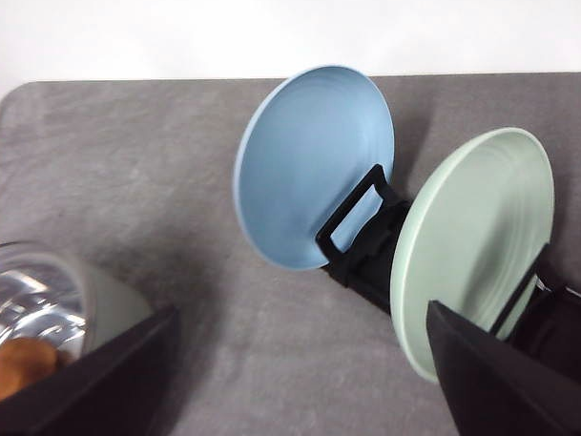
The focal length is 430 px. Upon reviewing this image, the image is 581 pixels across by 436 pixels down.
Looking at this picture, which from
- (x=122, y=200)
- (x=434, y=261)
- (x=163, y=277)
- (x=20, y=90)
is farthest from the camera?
(x=20, y=90)

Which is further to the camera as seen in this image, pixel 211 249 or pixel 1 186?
pixel 1 186

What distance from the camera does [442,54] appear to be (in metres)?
0.563

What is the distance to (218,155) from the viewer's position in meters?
0.628

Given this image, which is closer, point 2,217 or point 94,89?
point 2,217

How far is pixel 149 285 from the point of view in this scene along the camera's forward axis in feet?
1.775

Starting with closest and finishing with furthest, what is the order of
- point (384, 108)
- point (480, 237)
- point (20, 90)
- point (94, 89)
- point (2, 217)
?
point (480, 237)
point (384, 108)
point (2, 217)
point (94, 89)
point (20, 90)

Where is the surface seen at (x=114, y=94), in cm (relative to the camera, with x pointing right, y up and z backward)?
(-31.3, 22.0, -78.3)

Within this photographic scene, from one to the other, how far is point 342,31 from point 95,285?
17.16 inches

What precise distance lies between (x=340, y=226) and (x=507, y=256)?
16.8 centimetres

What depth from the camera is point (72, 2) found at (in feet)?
2.221

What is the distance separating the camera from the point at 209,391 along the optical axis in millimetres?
449

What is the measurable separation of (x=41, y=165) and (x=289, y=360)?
1.823 feet

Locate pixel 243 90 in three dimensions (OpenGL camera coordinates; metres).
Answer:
(-0.074, 0.204, -0.689)

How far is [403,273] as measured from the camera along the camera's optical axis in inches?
11.12

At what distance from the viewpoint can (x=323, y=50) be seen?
0.612 metres

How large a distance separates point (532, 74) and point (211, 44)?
45.5 centimetres

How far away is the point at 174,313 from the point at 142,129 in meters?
0.648

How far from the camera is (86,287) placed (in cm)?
39.1

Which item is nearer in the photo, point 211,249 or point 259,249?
point 259,249

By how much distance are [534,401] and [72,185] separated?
2.370 feet

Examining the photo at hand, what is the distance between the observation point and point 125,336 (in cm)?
10.4

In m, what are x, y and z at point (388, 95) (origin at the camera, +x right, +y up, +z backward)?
(0.136, 0.169, -0.591)
